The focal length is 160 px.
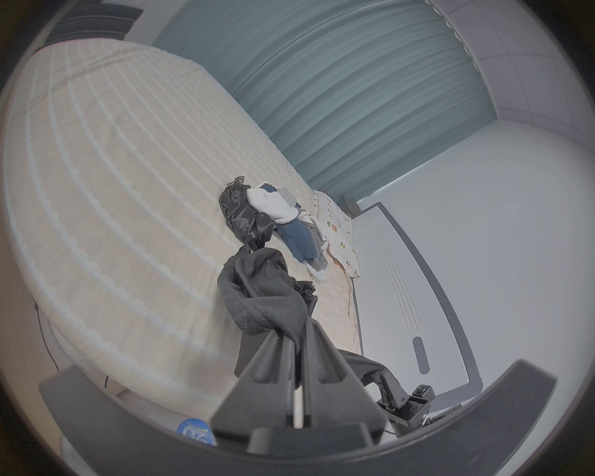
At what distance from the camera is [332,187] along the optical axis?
1706 mm

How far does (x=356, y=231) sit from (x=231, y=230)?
1.112 meters

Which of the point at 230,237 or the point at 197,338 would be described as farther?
the point at 230,237

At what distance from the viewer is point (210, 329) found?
24.2cm

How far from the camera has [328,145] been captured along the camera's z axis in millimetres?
1440

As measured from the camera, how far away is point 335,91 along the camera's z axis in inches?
44.68

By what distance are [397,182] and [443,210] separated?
2.457ft

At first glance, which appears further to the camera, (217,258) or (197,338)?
(217,258)

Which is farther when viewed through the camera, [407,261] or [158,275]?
[407,261]

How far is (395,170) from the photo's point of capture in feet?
4.859

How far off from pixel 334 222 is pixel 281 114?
3.951ft

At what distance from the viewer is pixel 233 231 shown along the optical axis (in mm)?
408

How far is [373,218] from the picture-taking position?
4.155 feet

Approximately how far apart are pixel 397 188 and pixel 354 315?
127.5 cm

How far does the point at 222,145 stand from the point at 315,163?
1178 mm

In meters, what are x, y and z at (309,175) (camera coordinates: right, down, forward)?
(0.128, -0.661, 1.641)

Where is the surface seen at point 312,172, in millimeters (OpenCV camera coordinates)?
(166, -685, 1618)

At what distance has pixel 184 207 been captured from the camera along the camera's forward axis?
314 mm

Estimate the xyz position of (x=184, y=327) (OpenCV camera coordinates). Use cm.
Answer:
(-18.4, 14.6, 20.8)

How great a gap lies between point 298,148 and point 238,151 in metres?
1.029

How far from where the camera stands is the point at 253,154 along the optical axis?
75.2cm

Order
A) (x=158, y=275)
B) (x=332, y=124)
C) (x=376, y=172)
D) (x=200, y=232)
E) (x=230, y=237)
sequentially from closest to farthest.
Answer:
(x=158, y=275), (x=200, y=232), (x=230, y=237), (x=332, y=124), (x=376, y=172)

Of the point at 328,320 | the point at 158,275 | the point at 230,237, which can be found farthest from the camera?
the point at 328,320
